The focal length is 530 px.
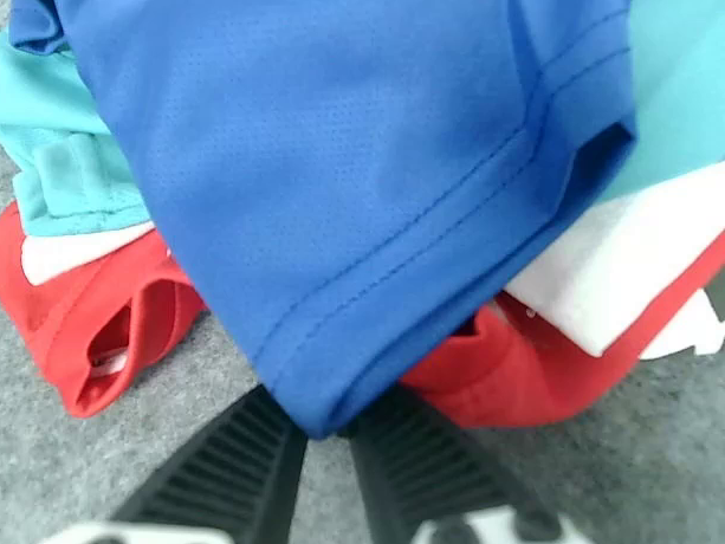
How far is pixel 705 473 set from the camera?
0.137 meters

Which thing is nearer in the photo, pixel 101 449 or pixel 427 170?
pixel 427 170

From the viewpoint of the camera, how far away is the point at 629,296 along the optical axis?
4.23 inches

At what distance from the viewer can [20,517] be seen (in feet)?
0.519

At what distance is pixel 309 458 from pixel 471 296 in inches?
2.97

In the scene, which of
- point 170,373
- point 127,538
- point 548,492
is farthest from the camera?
point 170,373

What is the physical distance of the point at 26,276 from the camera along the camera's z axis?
150 millimetres

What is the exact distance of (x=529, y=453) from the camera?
14.4cm

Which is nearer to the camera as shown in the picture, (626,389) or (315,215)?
(315,215)

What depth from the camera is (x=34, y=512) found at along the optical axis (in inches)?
6.23

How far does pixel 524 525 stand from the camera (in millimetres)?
74

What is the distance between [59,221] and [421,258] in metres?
0.095

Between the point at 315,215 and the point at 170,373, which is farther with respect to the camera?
the point at 170,373

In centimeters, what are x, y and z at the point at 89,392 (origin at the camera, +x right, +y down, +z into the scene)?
(-7.6, 3.3, 14.9)

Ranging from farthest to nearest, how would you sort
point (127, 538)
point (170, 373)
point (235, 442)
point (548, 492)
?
point (170, 373) > point (548, 492) > point (235, 442) > point (127, 538)

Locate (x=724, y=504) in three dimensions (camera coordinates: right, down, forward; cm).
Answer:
(9.1, 5.9, 13.4)

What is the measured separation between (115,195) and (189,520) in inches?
3.46

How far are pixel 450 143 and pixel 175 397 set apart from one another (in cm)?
11.3

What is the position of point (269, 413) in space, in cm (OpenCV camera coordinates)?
(-1.9, 2.8, 10.7)

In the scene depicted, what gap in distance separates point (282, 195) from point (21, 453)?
12.7 centimetres

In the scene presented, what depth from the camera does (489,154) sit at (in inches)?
3.95

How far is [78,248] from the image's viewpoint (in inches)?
5.50

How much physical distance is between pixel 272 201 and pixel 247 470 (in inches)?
1.92
